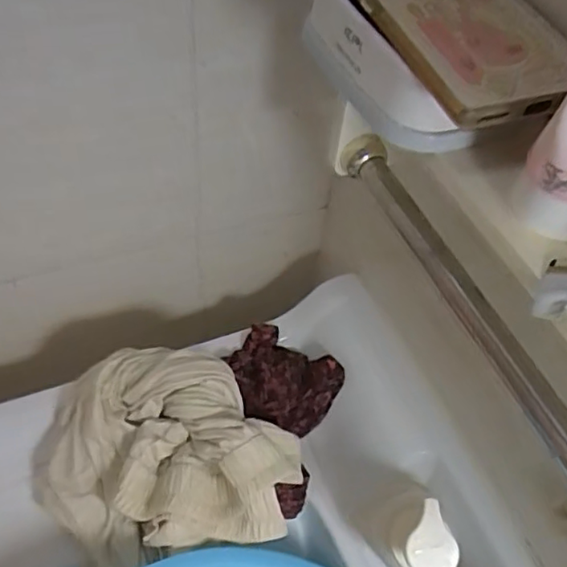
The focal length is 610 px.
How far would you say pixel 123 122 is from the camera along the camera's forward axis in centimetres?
51.8

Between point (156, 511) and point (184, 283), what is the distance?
0.922 feet

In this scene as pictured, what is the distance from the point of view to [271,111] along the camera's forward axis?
0.556 metres

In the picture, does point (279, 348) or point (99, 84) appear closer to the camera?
point (99, 84)

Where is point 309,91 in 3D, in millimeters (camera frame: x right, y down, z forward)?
(23, -172, 547)

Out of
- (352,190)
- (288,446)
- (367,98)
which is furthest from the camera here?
(352,190)

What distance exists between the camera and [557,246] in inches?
10.70

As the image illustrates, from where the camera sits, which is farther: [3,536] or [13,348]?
[13,348]

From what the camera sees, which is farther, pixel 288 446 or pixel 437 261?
pixel 288 446

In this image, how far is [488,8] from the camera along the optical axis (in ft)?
0.981

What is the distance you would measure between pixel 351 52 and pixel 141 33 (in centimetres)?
22.3

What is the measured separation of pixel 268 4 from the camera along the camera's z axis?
477mm

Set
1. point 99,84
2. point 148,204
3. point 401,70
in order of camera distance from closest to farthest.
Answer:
point 401,70 < point 99,84 < point 148,204

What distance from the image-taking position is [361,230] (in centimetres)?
71.2

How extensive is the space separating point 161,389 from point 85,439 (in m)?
0.086

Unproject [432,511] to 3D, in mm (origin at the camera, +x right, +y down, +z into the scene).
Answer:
(102, 156, 418)

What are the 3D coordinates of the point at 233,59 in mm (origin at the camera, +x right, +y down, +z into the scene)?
(-42, -186, 506)

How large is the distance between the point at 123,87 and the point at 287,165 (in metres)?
0.185

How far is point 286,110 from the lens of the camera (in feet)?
1.837

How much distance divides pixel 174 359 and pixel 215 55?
0.264 metres

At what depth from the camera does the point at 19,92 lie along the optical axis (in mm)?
457

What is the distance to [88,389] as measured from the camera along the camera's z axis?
0.568 m

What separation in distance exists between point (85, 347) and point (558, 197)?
1.971ft
